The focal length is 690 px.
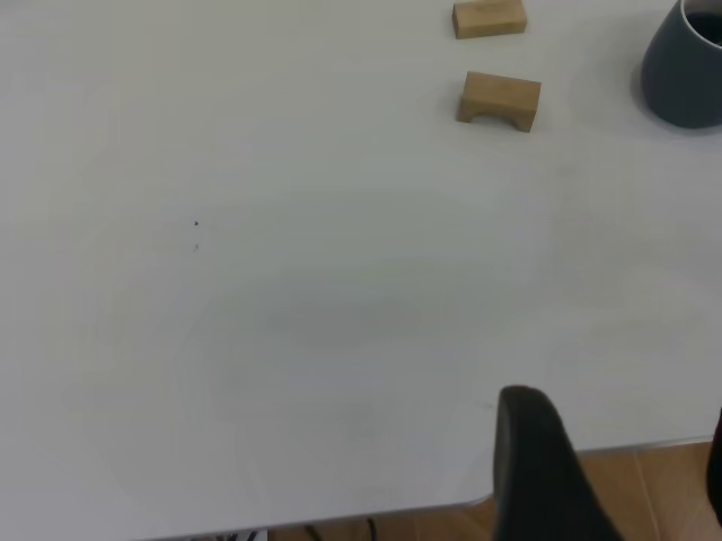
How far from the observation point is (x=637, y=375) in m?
0.487

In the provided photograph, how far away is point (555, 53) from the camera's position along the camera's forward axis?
2.060ft

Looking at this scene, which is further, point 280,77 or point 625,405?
point 280,77

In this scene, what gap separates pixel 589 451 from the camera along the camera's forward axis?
0.464m

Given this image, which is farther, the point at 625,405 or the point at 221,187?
the point at 221,187

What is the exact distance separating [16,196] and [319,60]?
0.932ft

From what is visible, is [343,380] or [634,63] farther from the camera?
[634,63]

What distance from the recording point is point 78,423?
1.587 feet

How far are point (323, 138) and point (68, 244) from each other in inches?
8.78

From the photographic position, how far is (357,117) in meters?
0.602

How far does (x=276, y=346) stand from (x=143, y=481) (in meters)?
0.126

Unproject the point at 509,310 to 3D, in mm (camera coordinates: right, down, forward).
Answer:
(105, 24, 514)

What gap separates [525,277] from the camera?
0.525 metres

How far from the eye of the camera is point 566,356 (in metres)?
0.496

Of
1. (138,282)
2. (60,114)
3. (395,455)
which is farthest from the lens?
(60,114)

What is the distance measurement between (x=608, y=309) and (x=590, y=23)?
0.292m

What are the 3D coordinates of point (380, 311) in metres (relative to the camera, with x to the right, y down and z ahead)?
(0.009, 0.025, 0.516)

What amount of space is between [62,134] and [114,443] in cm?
28.3

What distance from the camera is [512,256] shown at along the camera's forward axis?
1.754 feet

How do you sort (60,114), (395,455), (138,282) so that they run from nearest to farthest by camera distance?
1. (395,455)
2. (138,282)
3. (60,114)

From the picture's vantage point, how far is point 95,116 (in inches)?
23.98

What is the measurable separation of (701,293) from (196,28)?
0.496 metres

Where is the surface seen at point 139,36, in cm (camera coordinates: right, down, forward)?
(-21.4, -22.7, 65.2)
